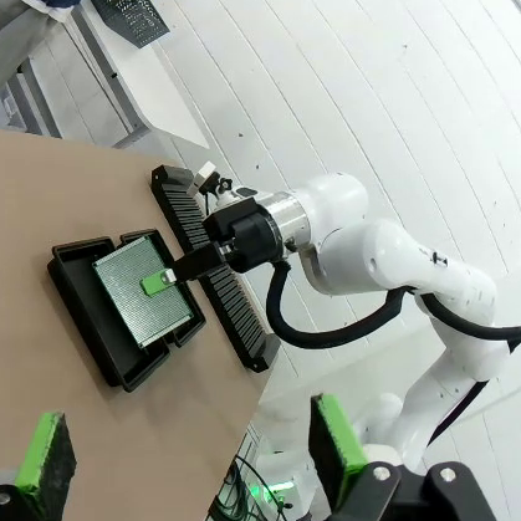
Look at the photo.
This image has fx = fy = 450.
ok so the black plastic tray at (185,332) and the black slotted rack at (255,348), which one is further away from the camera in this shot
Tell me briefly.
The black slotted rack is the more distant one.
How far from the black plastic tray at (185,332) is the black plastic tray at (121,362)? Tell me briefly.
I'd say 184 mm.
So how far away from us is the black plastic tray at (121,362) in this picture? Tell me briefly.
Approximately 559 mm.
